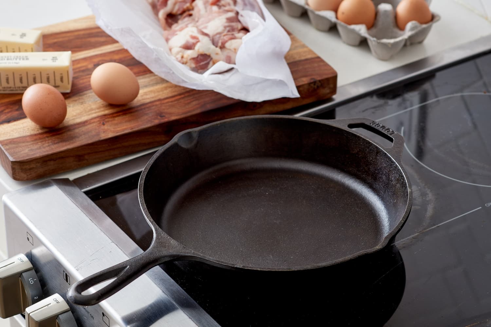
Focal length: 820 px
**Could you estimate how much farther pixel 29,137 is from the camera than the skillet handle @ 119,275?
Options: 0.068m | 0.255m | 0.131m | 0.496m**
0.255m

**Depth reading at the brown egg @ 114,83?
Options: 0.975m | 0.244m | 0.488m**
0.975m

**i need the depth for the cast iron skillet @ 266,196
Options: 0.114m | 0.449m | 0.890m | 0.226m**
0.890m

**Estimate the distance between the camera and pixel 227,16.
Options: 1.832m | 0.400m | 0.665m | 1.103m**
1.103m

**Please tell me the depth of pixel 428,232 as seen from the camera.
Options: 1.794m | 0.847m**
0.847m

**Checking: how far is the brown egg @ 114,83 from the skillet handle @ 119,275?
Options: 0.197m | 0.112m | 0.347m**
0.347m

**Judging from the image, how far is the cast iron skillet @ 266,196 from pixel 428,232?
Options: 0.175m | 0.264m | 0.117m | 0.397m**
0.175m

